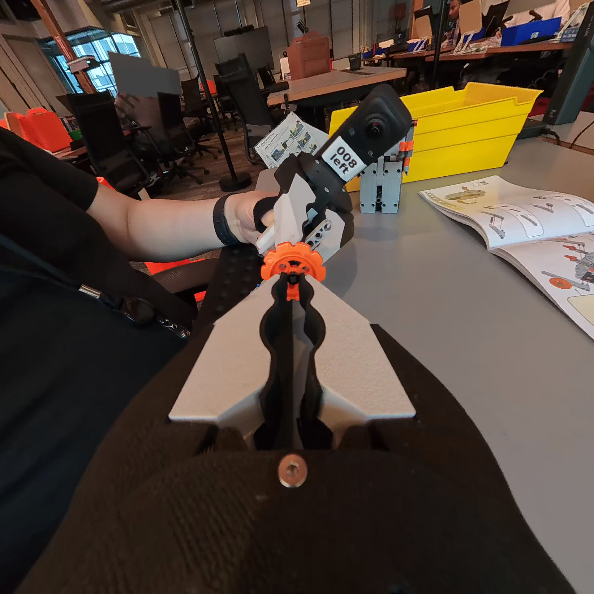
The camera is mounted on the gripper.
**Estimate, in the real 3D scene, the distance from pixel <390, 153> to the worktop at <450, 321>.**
Around 237 millimetres

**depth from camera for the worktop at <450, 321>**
Around 221 millimetres

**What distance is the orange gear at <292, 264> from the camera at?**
Around 154 millimetres

